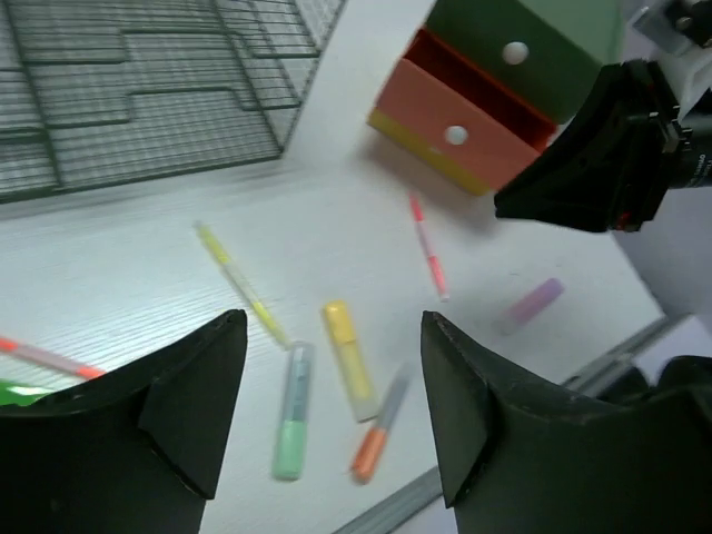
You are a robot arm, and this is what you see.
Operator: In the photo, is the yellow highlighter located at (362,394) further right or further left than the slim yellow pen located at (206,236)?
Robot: right
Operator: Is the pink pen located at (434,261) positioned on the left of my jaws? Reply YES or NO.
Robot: NO
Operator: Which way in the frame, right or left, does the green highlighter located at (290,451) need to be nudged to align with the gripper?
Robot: right
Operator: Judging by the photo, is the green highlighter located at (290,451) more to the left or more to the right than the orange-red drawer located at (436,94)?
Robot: left
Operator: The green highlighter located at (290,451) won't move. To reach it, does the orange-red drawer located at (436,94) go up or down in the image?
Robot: down
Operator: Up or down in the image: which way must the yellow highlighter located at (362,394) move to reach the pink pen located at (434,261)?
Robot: up
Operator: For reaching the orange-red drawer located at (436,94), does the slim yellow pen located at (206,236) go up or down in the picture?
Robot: up
